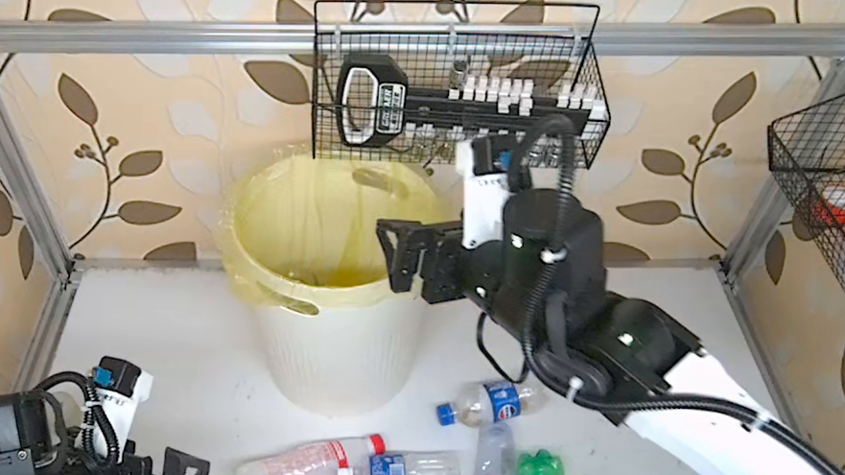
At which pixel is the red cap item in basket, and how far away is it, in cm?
(841, 204), 81.7 cm
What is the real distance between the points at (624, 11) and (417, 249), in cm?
54.6
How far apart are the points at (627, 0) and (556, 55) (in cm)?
10.5
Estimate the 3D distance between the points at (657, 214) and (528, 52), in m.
0.409
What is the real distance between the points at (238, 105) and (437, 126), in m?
0.323
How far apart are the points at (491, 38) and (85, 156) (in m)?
0.631
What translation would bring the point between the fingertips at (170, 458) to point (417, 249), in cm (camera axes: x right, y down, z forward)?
24.8, -20.3, -12.7
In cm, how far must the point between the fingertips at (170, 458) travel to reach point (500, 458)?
46.2
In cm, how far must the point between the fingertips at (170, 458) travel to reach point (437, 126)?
50.2
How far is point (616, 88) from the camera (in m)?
0.999
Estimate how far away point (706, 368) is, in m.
0.490
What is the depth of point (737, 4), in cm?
90.9
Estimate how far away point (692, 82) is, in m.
0.998
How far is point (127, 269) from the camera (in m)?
1.219
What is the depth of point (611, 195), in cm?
113.0
